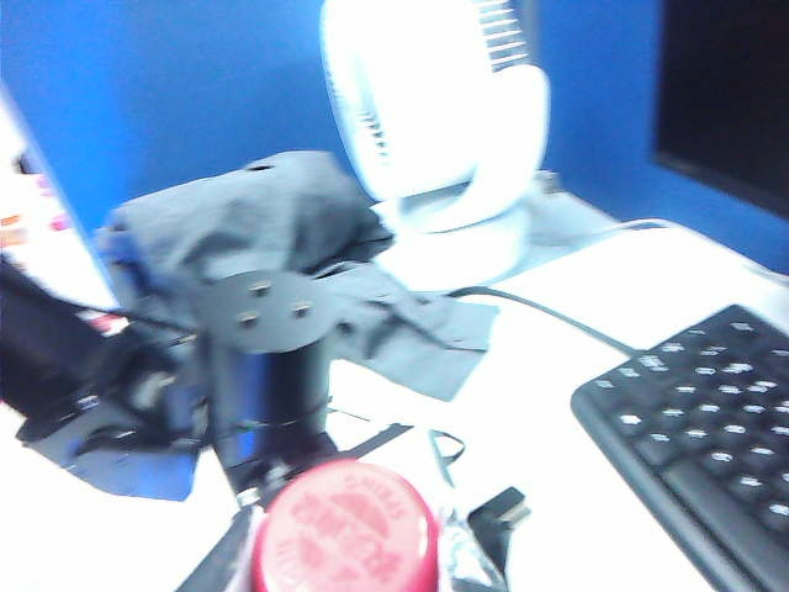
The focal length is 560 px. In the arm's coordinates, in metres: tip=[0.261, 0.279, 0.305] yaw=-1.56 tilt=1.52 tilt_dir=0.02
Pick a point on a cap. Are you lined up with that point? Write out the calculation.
Cap: at (344, 533)
Where the gripper would land if lowered straight down: (349, 512)
Gap right in the picture ≈ 0.001 m
Gap up in the picture ≈ -0.007 m
Picture right, in the arm's axes = (cos(yaw), sin(yaw)) = (cos(-1.56), sin(-1.56)) = (0.011, -1.000)
Picture up, in the arm's axes = (-sin(yaw), cos(yaw)) = (1.000, 0.011)
Move = gap right × picture right + gap up × picture up = 0.001 × (0.011, -1.000) + (-0.007) × (1.000, 0.011) = (-0.007, -0.001) m
New position = tip + move = (0.261, 0.279) + (-0.007, -0.001) = (0.254, 0.278) m
Distance to move = √((-0.007)² + (-0.001)²) = 0.007 m
Lined up (within 0.02 m)? 0.007 < 0.02, so yes
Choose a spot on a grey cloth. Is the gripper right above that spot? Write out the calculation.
Grey cloth: at (248, 221)
Where the gripper would land if lowered straight down: (349, 512)
Gap right in the picture ≈ -0.147 m
Gap up in the picture ≈ 0.368 m
Picture right, in the arm's axes = (cos(yaw), sin(yaw)) = (cos(-1.56), sin(-1.56)) = (0.011, -1.000)
Picture up, in the arm's axes = (-sin(yaw), cos(yaw)) = (1.000, 0.011)
Move = gap right × picture right + gap up × picture up = -0.147 × (0.011, -1.000) + 0.368 × (1.000, 0.011) = (0.366, 0.151) m
New position = tip + move = (0.261, 0.279) + (0.366, 0.151) = (0.627, 0.430) m
Distance to move = √(0.366² + 0.151²) = 0.396 m
Lined up (within 0.02 m)? 0.396 ≥ 0.02, so no
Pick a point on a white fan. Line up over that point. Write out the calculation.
White fan: at (430, 123)
Where the gripper would land if lowered straight down: (349, 512)
Gap right in the picture ≈ 0.016 m
Gap up in the picture ≈ 0.432 m
Picture right, in the arm's axes = (cos(yaw), sin(yaw)) = (cos(-1.56), sin(-1.56)) = (0.011, -1.000)
Picture up, in the arm's axes = (-sin(yaw), cos(yaw)) = (1.000, 0.011)
Move = gap right × picture right + gap up × picture up = 0.016 × (0.011, -1.000) + 0.432 × (1.000, 0.011) = (0.432, -0.011) m
New position = tip + move = (0.261, 0.279) + (0.432, -0.011) = (0.693, 0.268) m
Distance to move = √(0.432² + (-0.011)²) = 0.432 m
Already lined up (within 0.02 m)? 0.432 ≥ 0.02, so no
